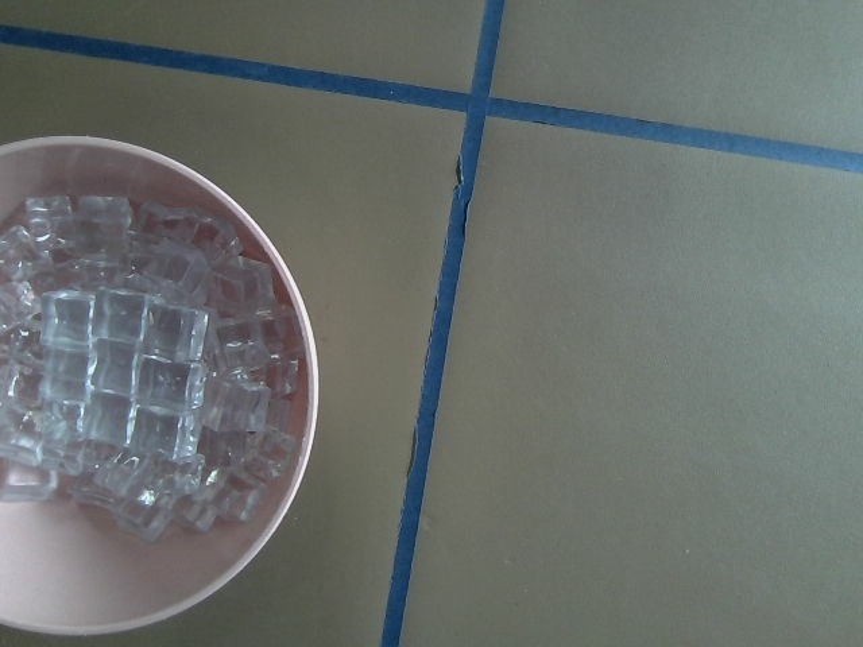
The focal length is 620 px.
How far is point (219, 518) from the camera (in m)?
0.30
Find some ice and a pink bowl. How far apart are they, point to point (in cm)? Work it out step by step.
Ice: at (175, 333), depth: about 29.2 cm
Pink bowl: at (76, 576), depth: about 29.0 cm
Offset across the image: about 12.2 cm
Depth offset = 29.2 - 29.0 = 0.2 cm
Straight-line distance = sqrt(offset across the image^2 + depth offset^2) = sqrt(12.2^2 + 0.2^2) = 12.2 cm
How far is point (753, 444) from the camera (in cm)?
34.2
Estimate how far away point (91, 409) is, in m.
0.29
